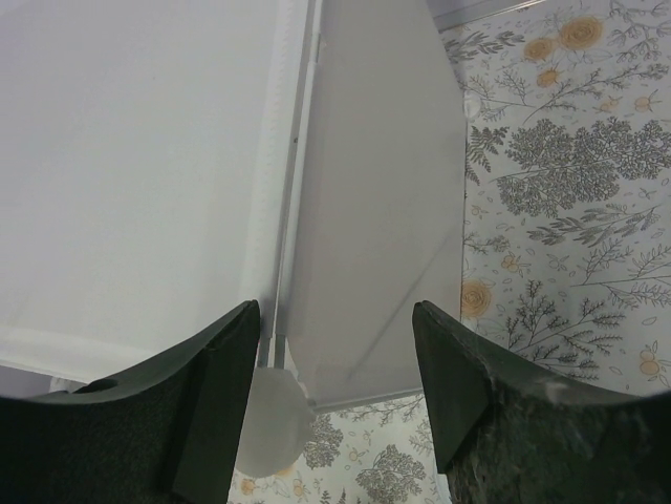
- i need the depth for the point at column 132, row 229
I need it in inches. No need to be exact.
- around 8 in
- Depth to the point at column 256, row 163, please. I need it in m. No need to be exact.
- around 0.17 m
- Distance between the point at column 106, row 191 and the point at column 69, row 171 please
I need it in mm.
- around 42 mm
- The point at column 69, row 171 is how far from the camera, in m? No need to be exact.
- around 0.24 m
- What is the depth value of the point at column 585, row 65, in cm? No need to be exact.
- around 42 cm
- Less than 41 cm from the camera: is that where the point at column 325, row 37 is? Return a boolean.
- true
